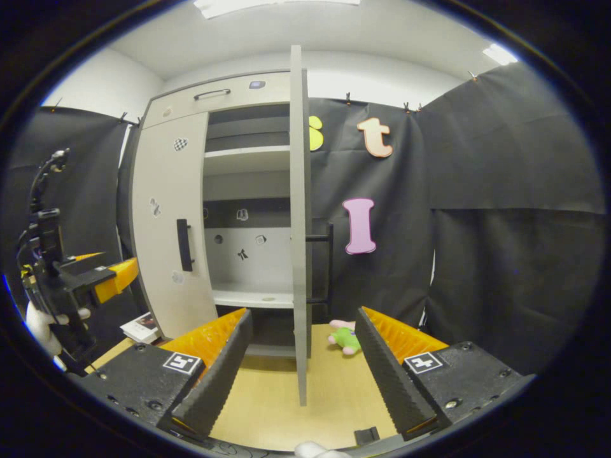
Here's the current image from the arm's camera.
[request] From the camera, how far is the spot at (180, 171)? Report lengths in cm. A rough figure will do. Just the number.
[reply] 44
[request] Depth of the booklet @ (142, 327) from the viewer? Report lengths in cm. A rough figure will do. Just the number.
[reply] 55
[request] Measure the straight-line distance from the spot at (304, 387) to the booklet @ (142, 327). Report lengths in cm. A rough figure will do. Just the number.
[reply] 76
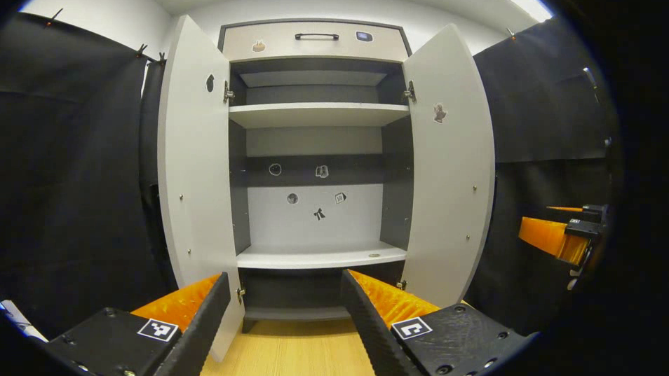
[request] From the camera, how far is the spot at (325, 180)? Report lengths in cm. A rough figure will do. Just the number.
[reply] 78
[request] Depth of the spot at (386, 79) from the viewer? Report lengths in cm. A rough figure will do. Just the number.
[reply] 64
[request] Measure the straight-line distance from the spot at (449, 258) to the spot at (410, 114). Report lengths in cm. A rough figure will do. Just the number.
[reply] 39
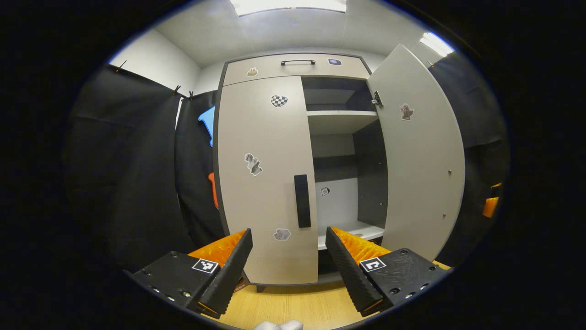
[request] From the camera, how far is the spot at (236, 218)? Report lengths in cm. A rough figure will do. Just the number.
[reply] 35
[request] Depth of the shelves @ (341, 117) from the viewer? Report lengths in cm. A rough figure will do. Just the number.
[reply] 39
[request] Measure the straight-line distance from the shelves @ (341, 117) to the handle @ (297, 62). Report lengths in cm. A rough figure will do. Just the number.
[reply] 26
